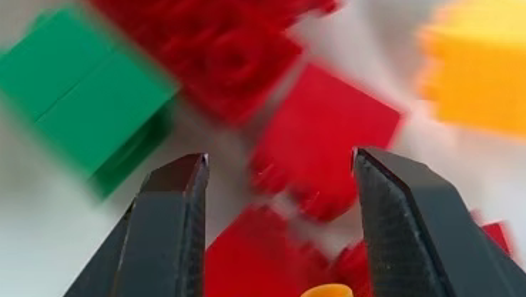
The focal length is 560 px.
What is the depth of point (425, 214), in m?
0.073
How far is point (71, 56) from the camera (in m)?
0.140
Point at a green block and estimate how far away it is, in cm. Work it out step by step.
Location: (111, 119)
Opposite edges: (69, 162), (159, 72)
Apparent size = sqrt((159 - 69)^2 + (162 - 72)^2) = 127 px
Actual size ≈ 3.1 cm
Depth = focal length * actual size / apparent size = 560 * 3.1 / 127 = 13.7 cm
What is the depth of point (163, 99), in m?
0.139
